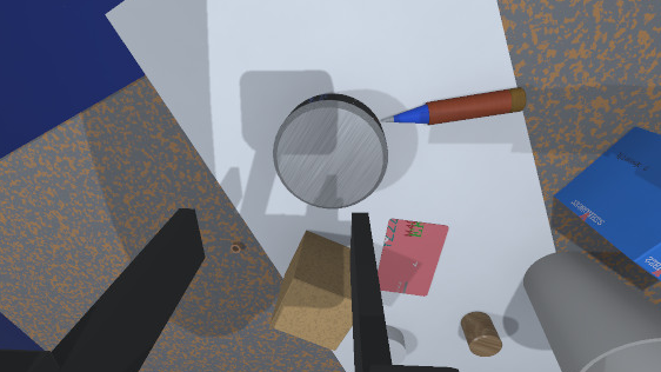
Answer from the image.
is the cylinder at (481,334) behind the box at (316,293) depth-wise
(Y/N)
Y
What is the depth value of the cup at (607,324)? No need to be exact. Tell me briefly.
The depth of the cup at (607,324) is 8 in.
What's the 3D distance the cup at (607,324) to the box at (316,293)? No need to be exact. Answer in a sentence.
In the real scene, the cup at (607,324) and the box at (316,293) are separated by 8 in, point to point.
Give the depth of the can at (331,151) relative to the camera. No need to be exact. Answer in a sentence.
In this image, the depth of the can at (331,151) is roughly 9 in.
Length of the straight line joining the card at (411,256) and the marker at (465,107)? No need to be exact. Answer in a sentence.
The segment joining the card at (411,256) and the marker at (465,107) has a length of 6 in.
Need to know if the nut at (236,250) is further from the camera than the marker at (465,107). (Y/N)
Y
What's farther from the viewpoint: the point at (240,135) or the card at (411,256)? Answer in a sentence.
Comparing the card at (411,256) and the point at (240,135), the more distant object is the card at (411,256).
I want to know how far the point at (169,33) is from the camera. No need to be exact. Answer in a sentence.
Judging by eye, the point at (169,33) is 9 in from the camera.
